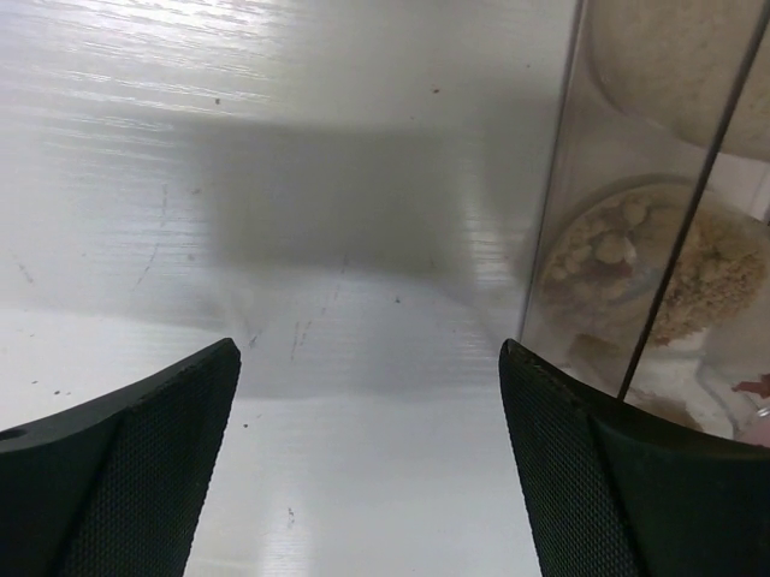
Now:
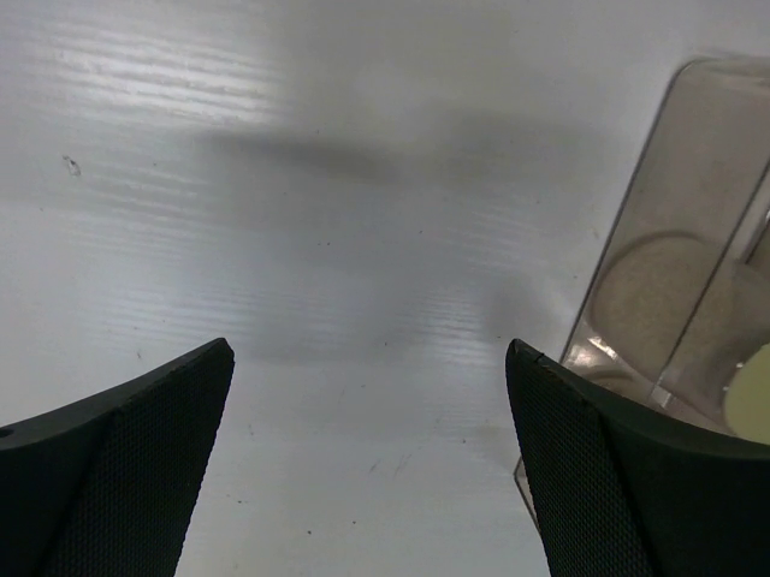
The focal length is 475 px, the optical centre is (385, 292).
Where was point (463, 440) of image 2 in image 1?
[391, 296]
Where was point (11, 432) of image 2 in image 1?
on the gripper
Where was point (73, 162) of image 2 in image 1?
out of view
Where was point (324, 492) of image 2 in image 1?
hidden
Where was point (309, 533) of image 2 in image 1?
hidden
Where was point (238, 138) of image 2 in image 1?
out of view
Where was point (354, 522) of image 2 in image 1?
[242, 425]
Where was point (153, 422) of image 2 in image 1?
on the gripper
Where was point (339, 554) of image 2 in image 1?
[234, 470]
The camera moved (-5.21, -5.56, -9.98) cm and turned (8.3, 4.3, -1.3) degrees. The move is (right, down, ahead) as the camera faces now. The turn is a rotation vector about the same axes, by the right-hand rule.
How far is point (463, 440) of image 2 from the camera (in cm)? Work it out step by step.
Match in image 1: (391, 296)
Lens distortion: small
Without the rotation = (391, 296) rotated by (-8.3, -4.3, 1.3) degrees = (354, 365)
Parallax in x = 354 - 463 = -109 px
Pixels from centre = 354 - 385 = -31 px
Depth = (focal length × move right - pixels from centre × move ahead) / parallax = (475 × (-5.21) - (-31) × (-9.98)) / (-109) = (-2474.75 - 309.38) / (-109) = -2784.13 / (-109) = 25.5 cm
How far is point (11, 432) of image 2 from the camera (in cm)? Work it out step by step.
Match in image 1: it moves with the camera, so can't triangulate
Depth by eye ≈ 7.9 cm
